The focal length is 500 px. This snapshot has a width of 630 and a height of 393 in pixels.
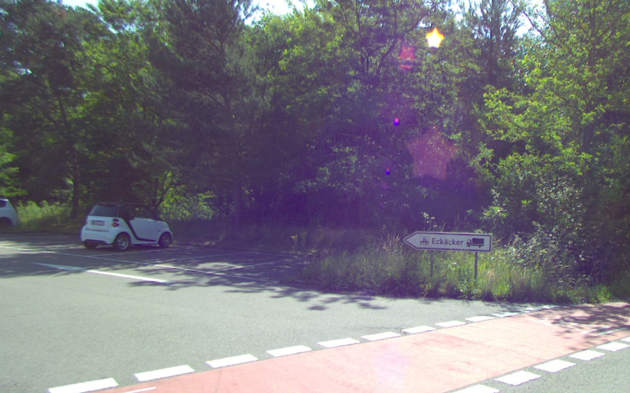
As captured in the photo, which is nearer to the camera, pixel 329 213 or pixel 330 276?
pixel 330 276

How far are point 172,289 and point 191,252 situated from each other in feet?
21.9

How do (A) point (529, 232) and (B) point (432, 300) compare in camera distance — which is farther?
(A) point (529, 232)

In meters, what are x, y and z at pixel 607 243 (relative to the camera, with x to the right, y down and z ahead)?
(8.81, 1.34, 14.09)

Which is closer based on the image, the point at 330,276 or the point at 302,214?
the point at 330,276

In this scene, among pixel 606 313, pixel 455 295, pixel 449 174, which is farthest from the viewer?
pixel 449 174

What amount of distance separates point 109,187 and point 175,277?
1911 centimetres

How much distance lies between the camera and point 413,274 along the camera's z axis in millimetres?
10519

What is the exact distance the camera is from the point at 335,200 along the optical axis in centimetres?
2296

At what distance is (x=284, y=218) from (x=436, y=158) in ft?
29.2

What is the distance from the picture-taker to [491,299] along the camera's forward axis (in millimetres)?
9514

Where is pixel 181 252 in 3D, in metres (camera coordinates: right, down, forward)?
(-4.25, 1.76, 16.70)

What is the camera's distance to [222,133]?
1955cm

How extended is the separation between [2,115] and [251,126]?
15.7 m

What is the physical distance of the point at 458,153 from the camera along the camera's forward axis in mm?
19724

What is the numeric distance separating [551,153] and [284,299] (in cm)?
1267

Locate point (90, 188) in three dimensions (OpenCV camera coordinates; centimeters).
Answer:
(-1122, -34, 2694)

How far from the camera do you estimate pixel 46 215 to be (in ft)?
94.2

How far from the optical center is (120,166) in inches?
1020

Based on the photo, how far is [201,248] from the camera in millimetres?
18428

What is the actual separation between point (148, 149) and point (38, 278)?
36.8 ft

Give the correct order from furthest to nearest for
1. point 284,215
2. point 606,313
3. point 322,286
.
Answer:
point 284,215, point 322,286, point 606,313

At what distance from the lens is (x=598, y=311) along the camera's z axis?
8.11m
